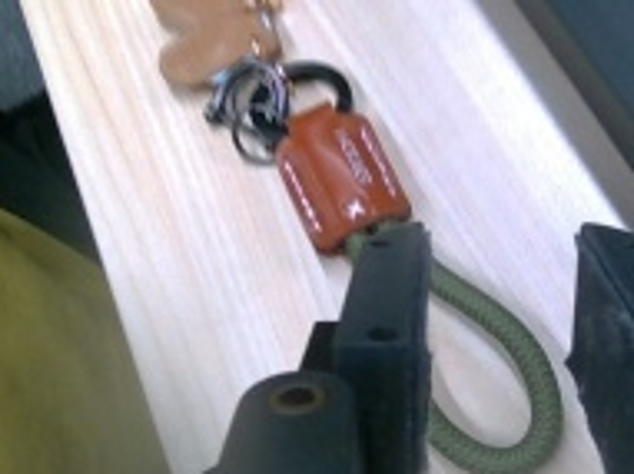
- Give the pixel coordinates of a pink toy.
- Not in view
- Find a brown bear charm and give the pixel.
- 207,4
- How far is the red leather tag at 340,177 away from the point at 217,44? Spell it out.
- Six centimetres
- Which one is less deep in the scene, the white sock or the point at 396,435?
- Can't see any white sock
